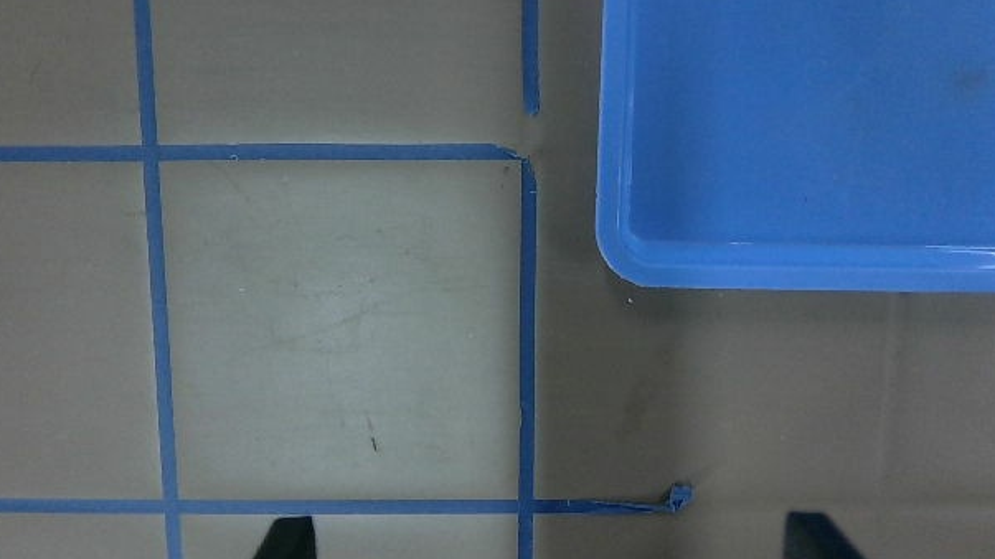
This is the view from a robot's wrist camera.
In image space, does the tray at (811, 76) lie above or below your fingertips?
Above

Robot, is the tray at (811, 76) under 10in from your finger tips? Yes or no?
No

